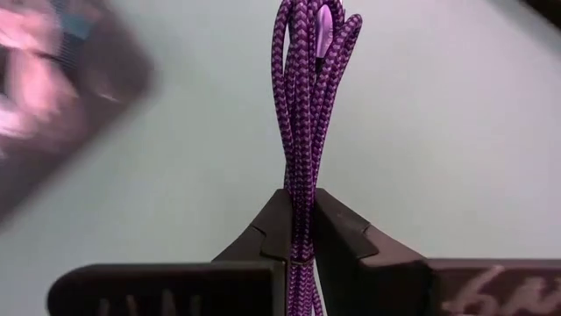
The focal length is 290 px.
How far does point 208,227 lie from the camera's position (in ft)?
0.632

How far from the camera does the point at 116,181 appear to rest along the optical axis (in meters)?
0.200

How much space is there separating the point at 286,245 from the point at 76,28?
0.801ft

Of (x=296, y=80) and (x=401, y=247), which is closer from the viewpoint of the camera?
(x=401, y=247)

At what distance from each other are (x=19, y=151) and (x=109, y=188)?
68 millimetres

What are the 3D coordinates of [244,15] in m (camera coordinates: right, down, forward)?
(-0.027, -0.108, 0.219)

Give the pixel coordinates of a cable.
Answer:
(306, 104)

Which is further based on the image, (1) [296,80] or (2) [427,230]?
(2) [427,230]

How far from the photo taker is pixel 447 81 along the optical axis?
0.205 m

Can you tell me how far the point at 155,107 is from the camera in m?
0.208

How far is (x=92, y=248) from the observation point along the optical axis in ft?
0.632

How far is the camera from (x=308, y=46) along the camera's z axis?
0.090m

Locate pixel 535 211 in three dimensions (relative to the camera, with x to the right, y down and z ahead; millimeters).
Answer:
(171, 37, 188)

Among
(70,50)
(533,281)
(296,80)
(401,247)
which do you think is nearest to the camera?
(533,281)

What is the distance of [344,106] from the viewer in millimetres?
204

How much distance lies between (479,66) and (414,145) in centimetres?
7.9

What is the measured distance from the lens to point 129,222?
19.5 cm

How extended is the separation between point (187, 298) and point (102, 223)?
19.7 cm
